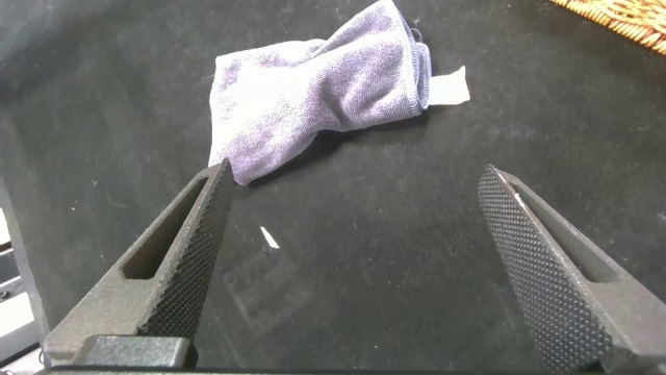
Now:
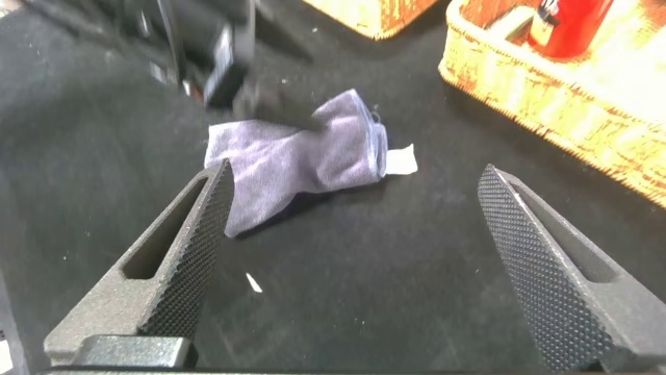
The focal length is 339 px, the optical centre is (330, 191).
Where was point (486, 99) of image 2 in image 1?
[568, 1]
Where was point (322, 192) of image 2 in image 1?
[348, 130]
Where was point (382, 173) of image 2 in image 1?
[424, 104]
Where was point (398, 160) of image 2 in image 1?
[444, 88]
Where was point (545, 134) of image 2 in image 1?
[656, 43]
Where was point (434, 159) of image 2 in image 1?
[492, 85]
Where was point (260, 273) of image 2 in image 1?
[277, 226]
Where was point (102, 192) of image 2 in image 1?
[106, 136]
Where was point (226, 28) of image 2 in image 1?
out of view
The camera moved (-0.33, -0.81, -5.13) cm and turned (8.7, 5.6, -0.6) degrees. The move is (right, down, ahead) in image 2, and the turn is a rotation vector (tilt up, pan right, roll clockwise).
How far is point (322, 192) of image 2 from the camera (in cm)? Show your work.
Match in image 1: (348, 130)
Lens distortion: small
With the camera's turn undone = (348, 130) rotated by (-8.7, -5.6, 0.6) degrees = (315, 182)
Parallax in y = 182 - 192 = -10 px
Pixels from centre = 182 - 191 = -9 px
Depth = (focal length * move down - pixels from centre * move ahead) / parallax = (339 * (-0.81) - (-9) * (-5.13)) / (-10) = (-274.59 - 46.17) / (-10) = -320.76 / (-10) = 32.1 cm
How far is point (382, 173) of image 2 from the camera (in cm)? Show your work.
Match in image 1: (424, 104)
Lens distortion: small
With the camera's turn undone = (424, 104) rotated by (-8.7, -5.6, 0.6) degrees = (388, 159)
Parallax in y = 159 - 173 = -14 px
Pixels from centre = 159 - 191 = -32 px
Depth = (focal length * move down - pixels from centre * move ahead) / parallax = (339 * (-0.81) - (-32) * (-5.13)) / (-14) = (-274.59 - 164.16) / (-14) = -438.75 / (-14) = 31.3 cm
